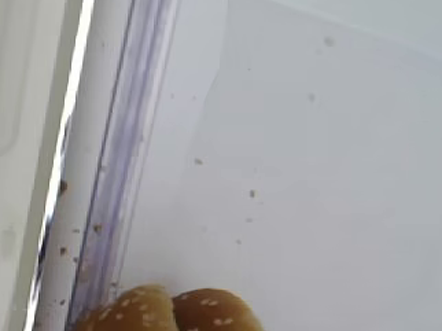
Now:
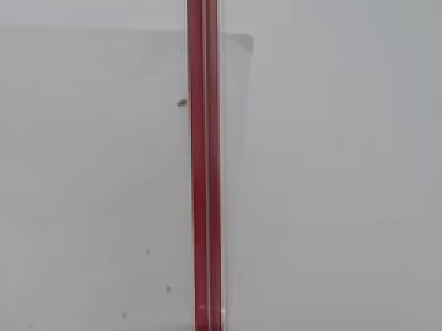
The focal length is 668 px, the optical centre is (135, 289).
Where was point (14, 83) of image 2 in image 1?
[413, 111]
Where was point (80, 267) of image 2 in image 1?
[407, 302]
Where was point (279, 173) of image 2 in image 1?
out of view
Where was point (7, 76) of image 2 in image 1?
[409, 103]
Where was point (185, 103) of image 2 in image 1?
out of view
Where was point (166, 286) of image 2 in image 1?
out of view
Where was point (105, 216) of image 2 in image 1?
out of view
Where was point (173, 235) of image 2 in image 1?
out of view
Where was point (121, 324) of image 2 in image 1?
out of view
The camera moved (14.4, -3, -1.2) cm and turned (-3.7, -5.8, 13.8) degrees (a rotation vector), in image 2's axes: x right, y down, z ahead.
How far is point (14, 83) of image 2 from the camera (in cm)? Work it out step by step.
Same point in image 1: (413, 111)
Lens distortion: small
Corrected for the turn = (413, 111) rotated by (3.7, 5.8, -13.8) degrees = (443, -20)
Shift in x = 443 − 14 = 429 px
Pixels from centre = 443 − 135 = 308 px
Depth = (focal length × move right − pixels from centre × move ahead) / shift = (668 × 14.4 − 308 × (-1.2)) / 429 = (9619.2 − (-369.6)) / 429 = 9988.8 / 429 = 23.3 cm
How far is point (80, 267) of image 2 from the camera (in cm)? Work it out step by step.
Same point in image 1: (407, 302)
Lens distortion: small
Corrected for the turn = (407, 302) rotated by (3.7, 5.8, -13.8) degrees = (480, 182)
Shift in x = 480 − 80 = 400 px
Pixels from centre = 480 − 135 = 345 px
Depth = (focal length × move right − pixels from centre × move ahead) / shift = (668 × 14.4 − 345 × (-1.2)) / 400 = (9619.2 − (-414)) / 400 = 10033.2 / 400 = 25.1 cm
